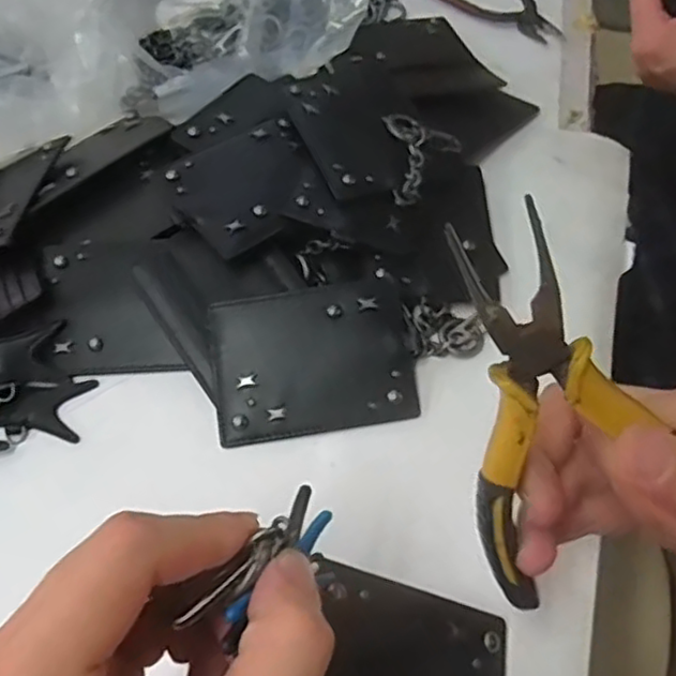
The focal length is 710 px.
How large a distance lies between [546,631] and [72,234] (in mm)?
324

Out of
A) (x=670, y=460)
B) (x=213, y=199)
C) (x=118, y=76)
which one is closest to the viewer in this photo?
(x=670, y=460)

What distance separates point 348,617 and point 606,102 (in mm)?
635

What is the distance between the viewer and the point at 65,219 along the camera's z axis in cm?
41.7

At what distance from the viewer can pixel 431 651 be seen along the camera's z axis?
0.860ft

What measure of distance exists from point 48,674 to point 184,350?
0.23 m

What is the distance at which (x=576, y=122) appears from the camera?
480 millimetres

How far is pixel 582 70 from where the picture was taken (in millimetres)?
511

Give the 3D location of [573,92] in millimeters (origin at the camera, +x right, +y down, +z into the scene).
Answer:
(166, -173, 496)

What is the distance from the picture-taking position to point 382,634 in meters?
0.25

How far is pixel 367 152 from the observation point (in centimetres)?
40.3

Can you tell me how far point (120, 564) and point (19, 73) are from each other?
40.4 centimetres

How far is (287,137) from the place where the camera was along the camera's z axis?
415 millimetres

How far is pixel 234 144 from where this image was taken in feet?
1.36

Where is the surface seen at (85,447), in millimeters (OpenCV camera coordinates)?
(-128, 55, 361)

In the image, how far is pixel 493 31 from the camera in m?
0.55

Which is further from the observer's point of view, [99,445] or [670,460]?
[99,445]

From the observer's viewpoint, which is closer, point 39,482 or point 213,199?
point 39,482

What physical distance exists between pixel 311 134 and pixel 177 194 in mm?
85

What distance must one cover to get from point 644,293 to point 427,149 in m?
0.39

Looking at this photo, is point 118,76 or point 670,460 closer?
point 670,460

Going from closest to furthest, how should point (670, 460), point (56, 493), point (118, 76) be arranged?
point (670, 460) → point (56, 493) → point (118, 76)

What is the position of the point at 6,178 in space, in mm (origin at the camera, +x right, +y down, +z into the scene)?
(-210, -101, 450)
